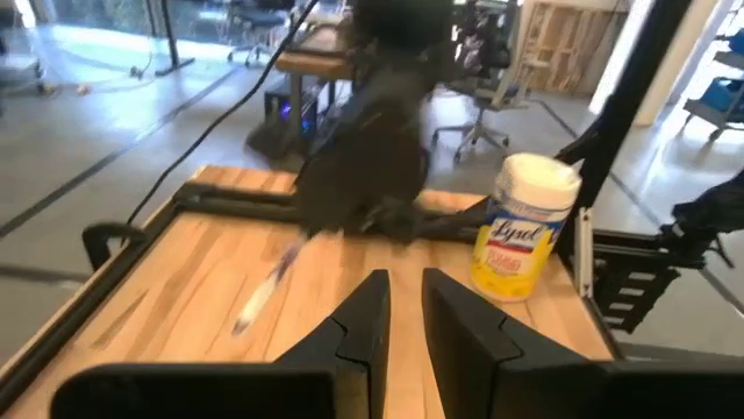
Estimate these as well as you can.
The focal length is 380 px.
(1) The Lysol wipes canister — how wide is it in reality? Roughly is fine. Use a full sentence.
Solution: The estimated width of the Lysol wipes canister is 10 centimeters.
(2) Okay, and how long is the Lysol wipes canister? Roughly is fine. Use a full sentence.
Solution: The real-world length of the Lysol wipes canister comes to approximately 23 centimeters.
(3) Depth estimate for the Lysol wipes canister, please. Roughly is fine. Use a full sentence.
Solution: The camera sees the Lysol wipes canister at a depth of 49 centimeters.
